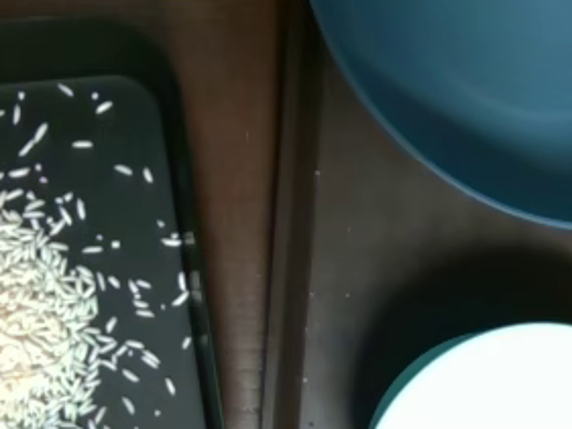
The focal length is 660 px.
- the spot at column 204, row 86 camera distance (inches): 10
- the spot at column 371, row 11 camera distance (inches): 9
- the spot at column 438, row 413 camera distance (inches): 10
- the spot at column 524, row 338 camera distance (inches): 9
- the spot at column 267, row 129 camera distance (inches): 10
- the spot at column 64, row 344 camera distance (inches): 9
